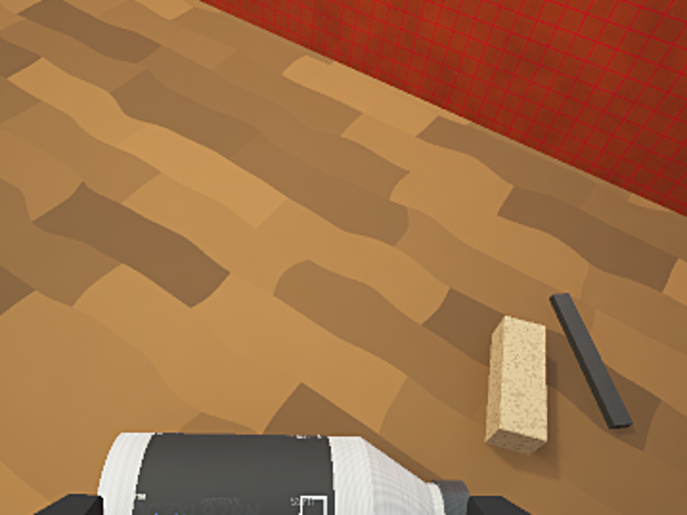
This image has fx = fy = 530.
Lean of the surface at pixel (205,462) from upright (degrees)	69 degrees
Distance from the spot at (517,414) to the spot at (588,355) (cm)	9 cm
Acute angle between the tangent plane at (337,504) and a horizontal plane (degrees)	8 degrees
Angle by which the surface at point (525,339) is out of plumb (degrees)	90 degrees
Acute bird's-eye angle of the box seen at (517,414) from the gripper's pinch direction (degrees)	75 degrees
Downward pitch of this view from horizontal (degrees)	50 degrees
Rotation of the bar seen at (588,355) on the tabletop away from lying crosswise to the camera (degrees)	81 degrees
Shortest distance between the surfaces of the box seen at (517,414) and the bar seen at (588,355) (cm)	3 cm
